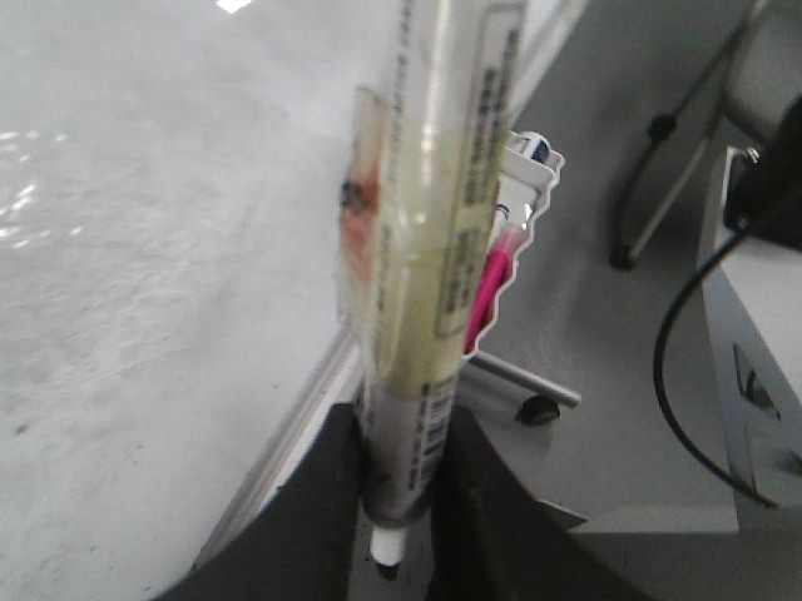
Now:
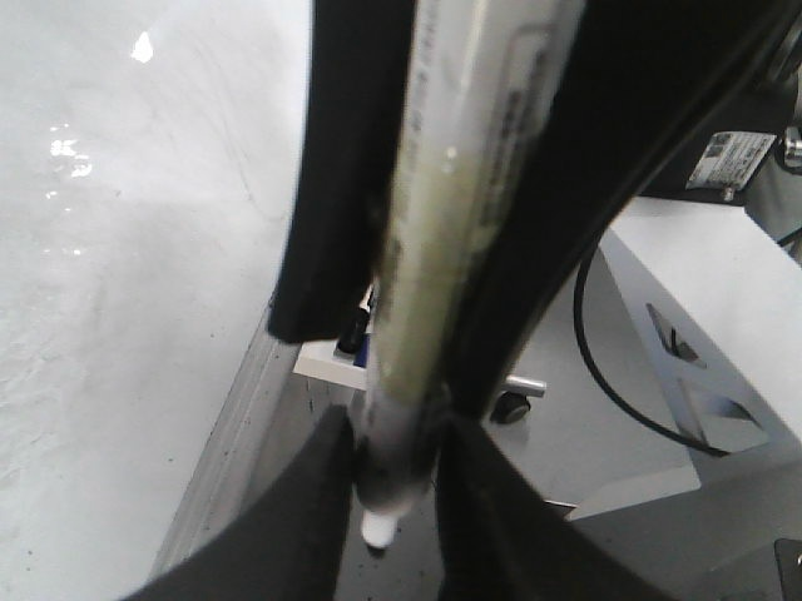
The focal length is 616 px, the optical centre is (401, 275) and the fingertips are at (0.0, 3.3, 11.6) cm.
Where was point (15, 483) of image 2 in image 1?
[139, 376]
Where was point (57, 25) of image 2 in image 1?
out of view
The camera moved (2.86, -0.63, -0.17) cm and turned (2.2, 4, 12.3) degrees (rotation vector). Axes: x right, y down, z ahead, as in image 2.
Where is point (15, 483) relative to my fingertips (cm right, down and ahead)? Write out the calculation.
Same point in image 1: (139, 376)
Lens distortion: small
Corrected for the turn = (139, 376) rotated by (-2.2, -4, -12.3) degrees = (116, 465)
Shift in x = 116 - 15 = 101 px
Pixels from centre = 116 - 401 = -285 px
Depth = (focal length × move right - pixels from centre × move ahead) / shift = (616 × 2.86 - (-285) × (-0.17)) / 101 = (1761.76 - 48.45) / 101 = 1713.31 / 101 = 17.0 cm
Right of the camera = (x - centre x) × depth / focal length = (15 - 401) × 17.0 / 616 = -10.7 cm
Down from the camera = (y - centre y) × depth / focal length = (483 - 275) × 17.0 / 616 = 5.7 cm
Offset = (right, down, depth) - fingertips = (-10.7, 5.7, 17.0) - (0.0, 3.3, 11.6) = (-10.7, 2.4, 5.4) cm
If I closed now, would that point be between the fingertips? no
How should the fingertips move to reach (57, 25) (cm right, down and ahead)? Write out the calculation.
Same point in image 1: out of view, so can't triangulate
Depth ≈ 21.1 cm
Right of the camera = (x - centre x) × depth / focal length = (57 - 401) × 21.1 / 616 = -11.8 cm
Down from the camera = (y - centre y) × depth / focal length = (25 - 275) × 21.1 / 616 = -8.6 cm
Offset = (right, down, depth) - fingertips = (-11.8, -8.6, 21.1) - (0.0, 3.3, 11.6) = (-11.8, -11.9, 9.5) cm
If I closed now, would that point be between the fingertips? no
